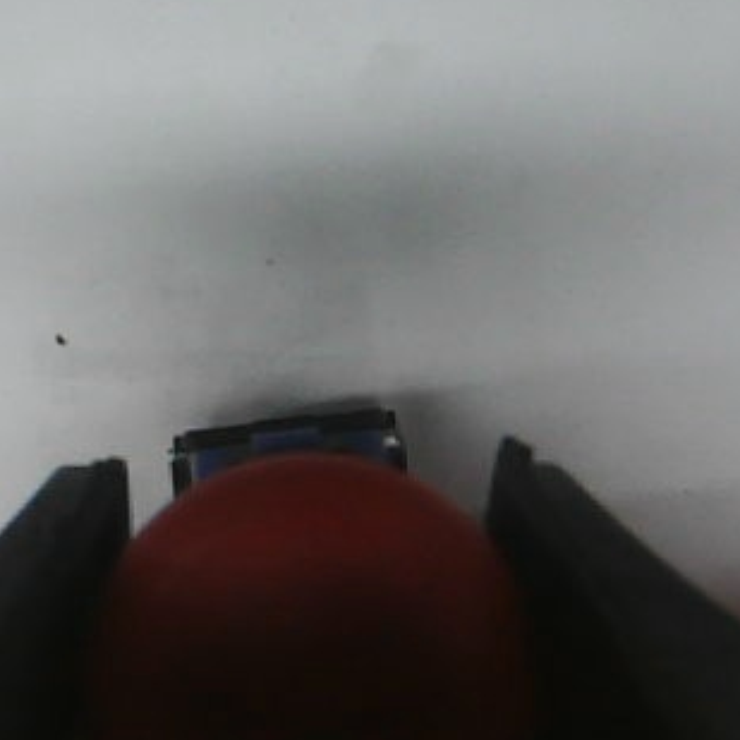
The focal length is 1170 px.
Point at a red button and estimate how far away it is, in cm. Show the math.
Pixel: (310, 702)
Opposite edges: (94, 652), (520, 652)
Size in the image = 520 - 94 = 426 px
Actual size ≈ 3.6 cm
Depth = focal length × actual size / size in the image = 1170 × 3.6 / 426 = 9.9 cm
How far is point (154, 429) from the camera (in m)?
0.176
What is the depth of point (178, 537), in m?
0.100
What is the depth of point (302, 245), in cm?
17.9
